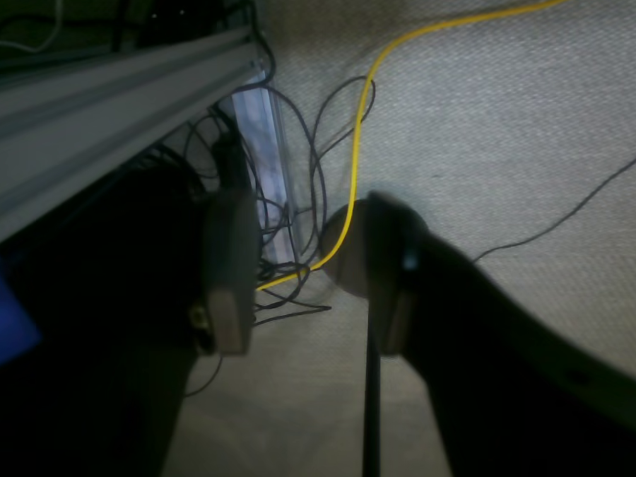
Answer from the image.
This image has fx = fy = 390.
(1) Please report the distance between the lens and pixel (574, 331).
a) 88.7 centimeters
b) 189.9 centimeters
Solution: a) 88.7 centimeters
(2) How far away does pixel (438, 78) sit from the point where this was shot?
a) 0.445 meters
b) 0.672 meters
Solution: b) 0.672 meters
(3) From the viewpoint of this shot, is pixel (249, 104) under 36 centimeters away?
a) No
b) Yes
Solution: a) No
